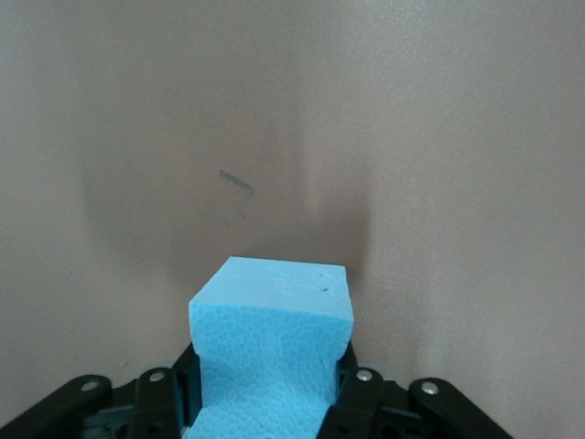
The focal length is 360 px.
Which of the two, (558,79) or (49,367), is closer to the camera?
(558,79)

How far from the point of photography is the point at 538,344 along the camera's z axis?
7.03 inches

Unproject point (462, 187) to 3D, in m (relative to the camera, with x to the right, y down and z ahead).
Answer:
(0.081, -0.017, 0.170)

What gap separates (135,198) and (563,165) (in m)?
0.209

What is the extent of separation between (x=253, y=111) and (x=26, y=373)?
19.2cm

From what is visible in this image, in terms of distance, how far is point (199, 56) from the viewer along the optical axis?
0.168 m

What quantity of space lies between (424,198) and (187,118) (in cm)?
12.2

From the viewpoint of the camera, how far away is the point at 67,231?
0.184 m

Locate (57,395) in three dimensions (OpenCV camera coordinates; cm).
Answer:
(-7.0, 5.1, 10.4)

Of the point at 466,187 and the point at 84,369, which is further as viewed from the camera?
the point at 84,369

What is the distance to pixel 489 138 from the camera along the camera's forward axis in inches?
6.54

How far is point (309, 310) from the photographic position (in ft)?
0.406

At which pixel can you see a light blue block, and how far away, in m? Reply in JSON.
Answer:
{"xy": [271, 357], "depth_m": 0.126}

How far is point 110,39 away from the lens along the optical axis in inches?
6.66

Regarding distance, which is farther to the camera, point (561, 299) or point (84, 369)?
point (84, 369)

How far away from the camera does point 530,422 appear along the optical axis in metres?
0.185

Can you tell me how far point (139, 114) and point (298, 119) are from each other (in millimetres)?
78

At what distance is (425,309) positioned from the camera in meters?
0.179
